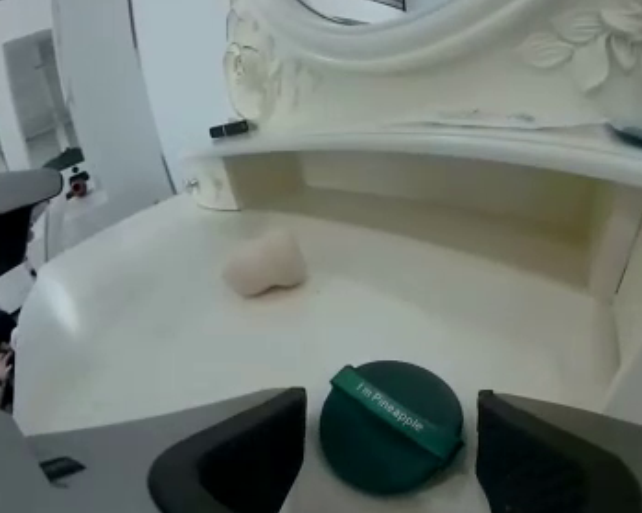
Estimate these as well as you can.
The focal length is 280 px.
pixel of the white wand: not in this picture
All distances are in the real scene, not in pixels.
point column 343, row 157 distance from point column 300, row 282: 20 cm
